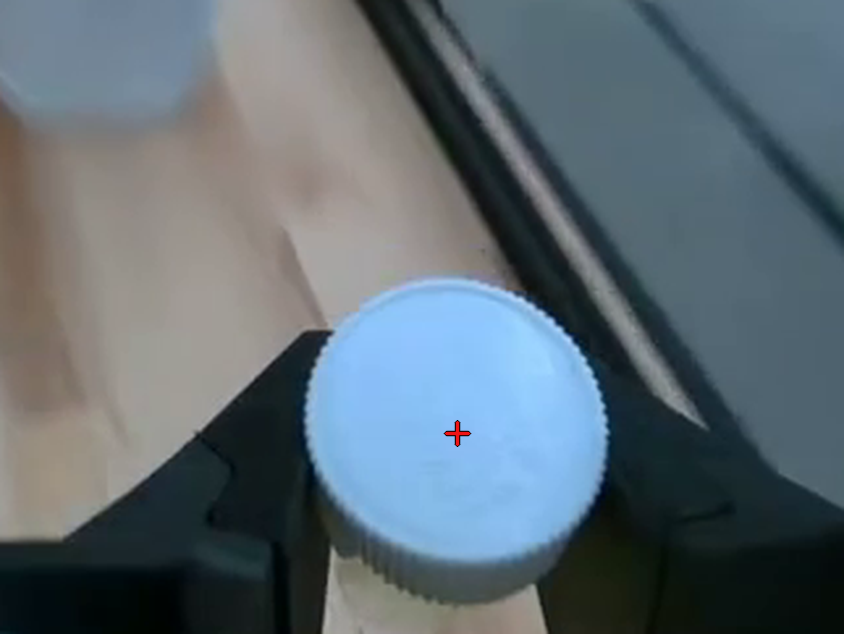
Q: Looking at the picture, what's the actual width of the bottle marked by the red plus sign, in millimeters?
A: It measures about 25 millimetres.
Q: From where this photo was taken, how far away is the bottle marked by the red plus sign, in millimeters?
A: Looks like 69 millimetres.
